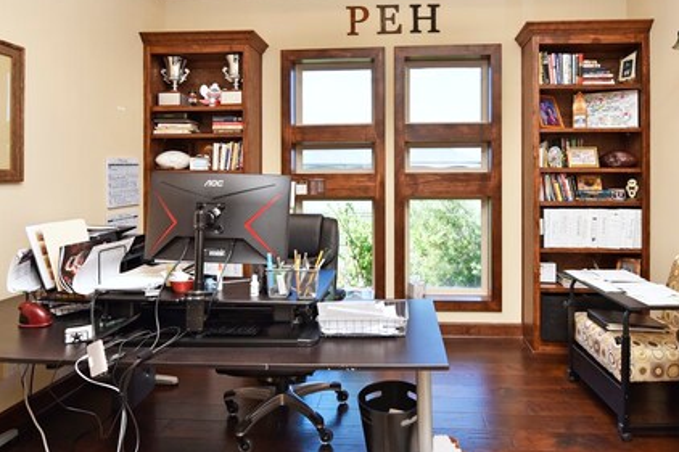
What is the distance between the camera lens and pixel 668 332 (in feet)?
7.45

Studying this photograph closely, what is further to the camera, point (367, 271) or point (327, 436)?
point (367, 271)

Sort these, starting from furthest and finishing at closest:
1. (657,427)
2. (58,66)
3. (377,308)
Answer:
(58,66), (657,427), (377,308)

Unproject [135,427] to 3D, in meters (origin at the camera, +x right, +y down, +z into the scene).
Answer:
(-0.99, 0.98, 2.35)

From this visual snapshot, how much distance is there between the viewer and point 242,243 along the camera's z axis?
1680 millimetres

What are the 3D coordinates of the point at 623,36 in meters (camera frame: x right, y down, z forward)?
(1.97, -1.31, 2.83)

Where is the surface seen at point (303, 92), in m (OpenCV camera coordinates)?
(-0.29, -1.11, 3.63)

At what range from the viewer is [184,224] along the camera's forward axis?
66.4 inches

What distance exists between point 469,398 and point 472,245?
1.35m

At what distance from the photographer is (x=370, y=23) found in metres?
3.39

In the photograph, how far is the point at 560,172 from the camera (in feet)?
10.1

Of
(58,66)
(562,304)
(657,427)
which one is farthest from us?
(562,304)

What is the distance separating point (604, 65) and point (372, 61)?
177cm

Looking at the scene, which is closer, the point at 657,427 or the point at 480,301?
the point at 657,427

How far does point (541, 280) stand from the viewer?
311 cm

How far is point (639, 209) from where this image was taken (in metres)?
2.95

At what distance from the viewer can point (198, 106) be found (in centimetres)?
336

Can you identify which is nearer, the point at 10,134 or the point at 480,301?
the point at 10,134

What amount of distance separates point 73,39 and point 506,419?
3.22 meters

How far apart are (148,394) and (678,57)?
3.78 meters

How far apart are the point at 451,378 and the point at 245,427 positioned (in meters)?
1.29

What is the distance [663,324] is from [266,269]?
2.20 meters

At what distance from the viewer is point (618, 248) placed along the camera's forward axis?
117 inches
